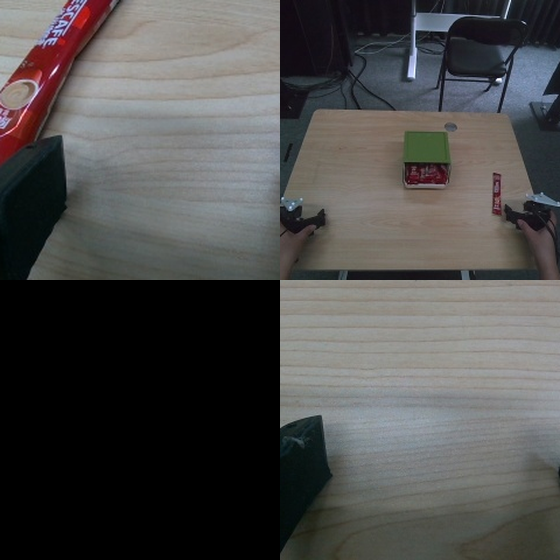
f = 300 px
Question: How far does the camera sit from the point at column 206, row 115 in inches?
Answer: 4.6 inches

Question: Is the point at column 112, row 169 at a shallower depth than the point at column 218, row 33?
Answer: yes

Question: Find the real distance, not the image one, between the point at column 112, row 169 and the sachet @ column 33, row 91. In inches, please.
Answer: 1.6 inches

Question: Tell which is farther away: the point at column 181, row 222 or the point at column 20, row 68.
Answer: the point at column 20, row 68

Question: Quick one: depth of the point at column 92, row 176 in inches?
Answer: 4.2 inches

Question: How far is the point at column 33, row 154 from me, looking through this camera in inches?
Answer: 3.1 inches

